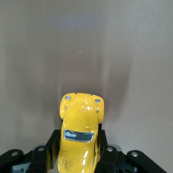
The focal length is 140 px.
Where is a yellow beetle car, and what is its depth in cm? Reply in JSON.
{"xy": [80, 135], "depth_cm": 13.7}
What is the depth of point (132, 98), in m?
0.157
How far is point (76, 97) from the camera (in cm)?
14.7
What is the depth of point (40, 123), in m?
0.169
